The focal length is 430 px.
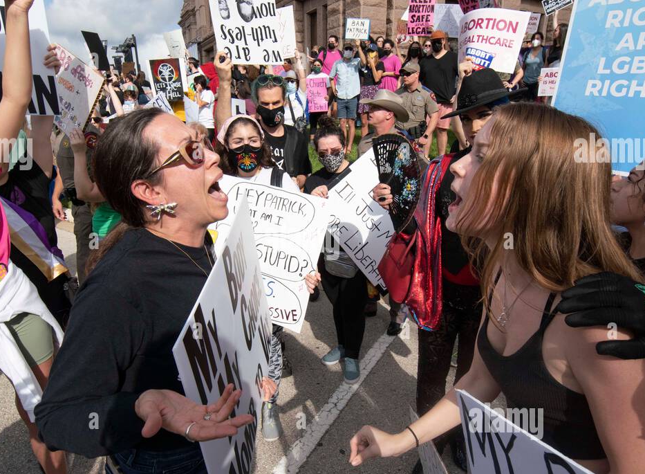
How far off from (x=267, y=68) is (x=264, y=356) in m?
4.58

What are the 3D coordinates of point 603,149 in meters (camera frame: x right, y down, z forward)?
(0.85, -0.26, 1.38)

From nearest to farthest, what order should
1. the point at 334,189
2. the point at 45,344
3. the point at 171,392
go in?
1. the point at 171,392
2. the point at 45,344
3. the point at 334,189

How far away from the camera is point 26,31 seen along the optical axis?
2.11 metres

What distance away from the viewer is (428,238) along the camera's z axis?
2.59 m

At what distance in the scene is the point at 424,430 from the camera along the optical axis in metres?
1.57

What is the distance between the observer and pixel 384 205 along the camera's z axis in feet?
10.8

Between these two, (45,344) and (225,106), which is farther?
(225,106)

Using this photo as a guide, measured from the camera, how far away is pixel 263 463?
8.91 ft

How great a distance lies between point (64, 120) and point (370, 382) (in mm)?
3438

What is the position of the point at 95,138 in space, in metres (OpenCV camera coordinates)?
(-2.13, -0.91, 4.02)

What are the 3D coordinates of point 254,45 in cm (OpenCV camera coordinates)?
(-76, -210, 494)

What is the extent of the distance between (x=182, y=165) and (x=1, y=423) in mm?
3049

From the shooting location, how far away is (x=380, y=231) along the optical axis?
350 centimetres

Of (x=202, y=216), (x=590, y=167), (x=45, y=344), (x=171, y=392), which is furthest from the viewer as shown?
(x=45, y=344)

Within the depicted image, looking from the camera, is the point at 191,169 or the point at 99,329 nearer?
the point at 99,329

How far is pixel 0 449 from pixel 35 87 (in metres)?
2.56

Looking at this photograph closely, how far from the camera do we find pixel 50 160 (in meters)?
2.86

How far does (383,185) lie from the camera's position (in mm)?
3222

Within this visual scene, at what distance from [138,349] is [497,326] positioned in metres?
1.25

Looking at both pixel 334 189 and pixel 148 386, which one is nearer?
pixel 148 386

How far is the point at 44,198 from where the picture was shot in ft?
9.22

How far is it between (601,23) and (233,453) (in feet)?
9.55
